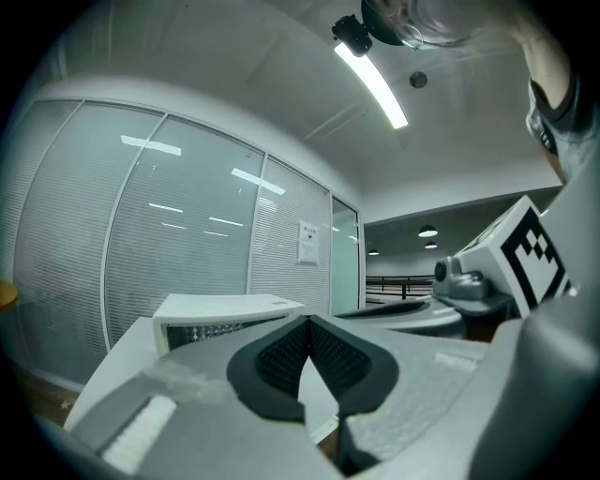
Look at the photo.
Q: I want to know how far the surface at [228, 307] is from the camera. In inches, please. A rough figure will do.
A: 14 in
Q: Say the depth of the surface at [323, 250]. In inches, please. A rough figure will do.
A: 69 in
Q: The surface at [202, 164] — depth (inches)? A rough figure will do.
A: 37 in
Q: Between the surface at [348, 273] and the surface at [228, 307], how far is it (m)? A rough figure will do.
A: 2.00 m
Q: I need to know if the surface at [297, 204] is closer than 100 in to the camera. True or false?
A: true
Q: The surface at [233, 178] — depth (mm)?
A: 1111 mm
